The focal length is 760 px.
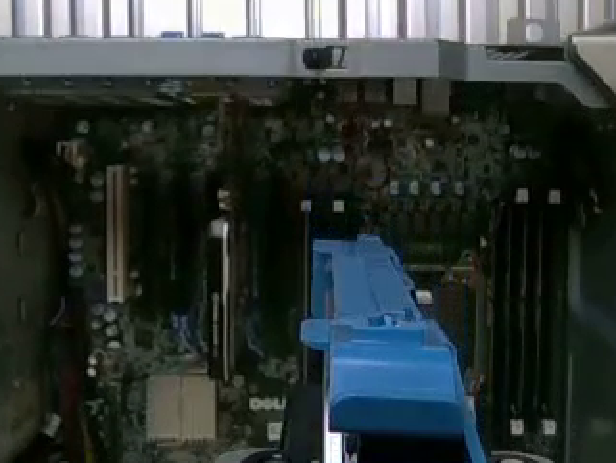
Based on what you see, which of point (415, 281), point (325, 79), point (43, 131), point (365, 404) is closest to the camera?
point (365, 404)

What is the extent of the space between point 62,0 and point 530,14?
31.4 centimetres

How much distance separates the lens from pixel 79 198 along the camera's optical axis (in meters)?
0.488

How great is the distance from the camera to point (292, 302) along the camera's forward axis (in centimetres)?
49.8

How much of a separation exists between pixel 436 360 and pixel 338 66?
0.226 metres

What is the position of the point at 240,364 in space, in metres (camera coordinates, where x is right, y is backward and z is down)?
(-0.044, -0.504, 0.086)

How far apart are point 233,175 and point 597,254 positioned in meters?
0.230

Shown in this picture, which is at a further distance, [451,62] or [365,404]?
[451,62]

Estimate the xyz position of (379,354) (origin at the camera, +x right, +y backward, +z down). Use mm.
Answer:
(12, -134, 21)

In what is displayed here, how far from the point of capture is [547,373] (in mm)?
505

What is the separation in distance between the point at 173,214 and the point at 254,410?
0.455 ft

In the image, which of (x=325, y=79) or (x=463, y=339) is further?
(x=463, y=339)

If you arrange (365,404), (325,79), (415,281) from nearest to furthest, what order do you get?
(365,404) → (325,79) → (415,281)

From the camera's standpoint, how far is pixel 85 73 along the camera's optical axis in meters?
0.335

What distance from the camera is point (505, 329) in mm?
503

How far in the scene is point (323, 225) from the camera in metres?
0.494

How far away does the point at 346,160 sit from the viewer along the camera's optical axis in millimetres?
488

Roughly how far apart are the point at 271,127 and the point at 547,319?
0.721ft

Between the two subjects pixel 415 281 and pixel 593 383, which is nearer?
pixel 593 383

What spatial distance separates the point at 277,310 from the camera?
0.499 metres

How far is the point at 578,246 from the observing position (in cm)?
48.8

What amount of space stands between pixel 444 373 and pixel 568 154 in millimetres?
399

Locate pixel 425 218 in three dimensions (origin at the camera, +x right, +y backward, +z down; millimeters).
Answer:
(76, -494, -9)
